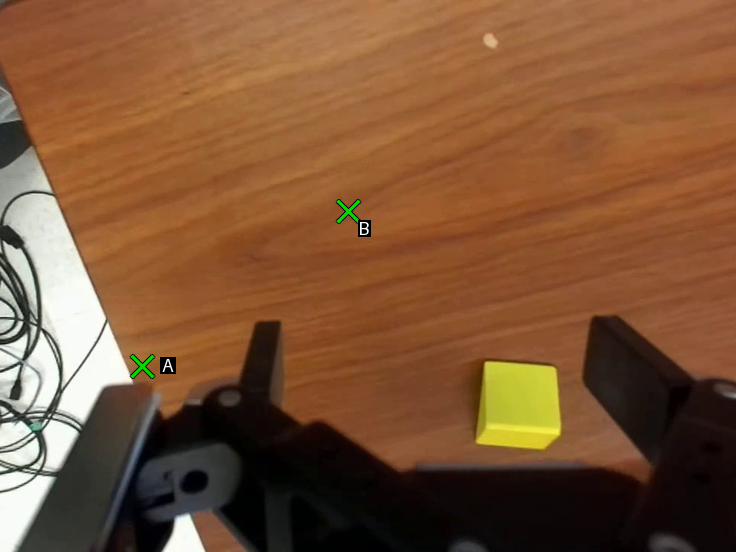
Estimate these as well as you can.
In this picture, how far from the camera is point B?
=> ~23.8 centimeters
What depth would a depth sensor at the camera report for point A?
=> ~26.6 centimeters
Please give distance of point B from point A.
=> ~12.6 centimeters
